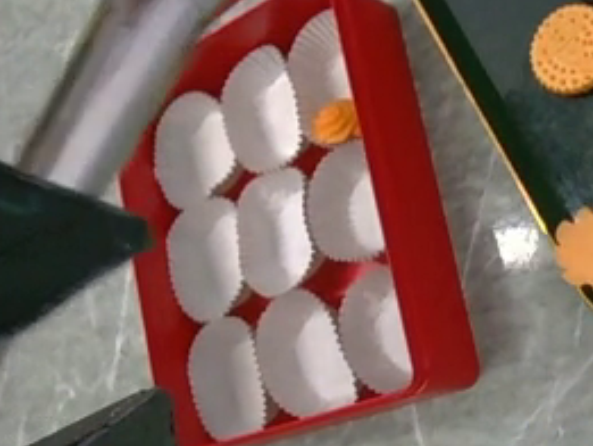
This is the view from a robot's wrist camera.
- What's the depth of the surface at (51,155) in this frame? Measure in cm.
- I'd say 36.2 centimeters.
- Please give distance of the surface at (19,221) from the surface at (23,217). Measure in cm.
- approx 0.2 centimeters
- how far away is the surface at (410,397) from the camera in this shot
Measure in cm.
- 46.7 centimeters from the camera.
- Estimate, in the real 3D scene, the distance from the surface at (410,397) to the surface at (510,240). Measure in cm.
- approx 10.7 centimeters
